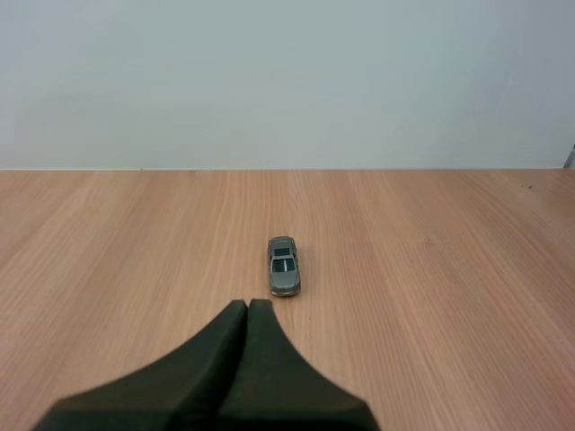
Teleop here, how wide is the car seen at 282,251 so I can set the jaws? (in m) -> 0.024 metres
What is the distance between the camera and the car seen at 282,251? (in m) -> 0.309 metres
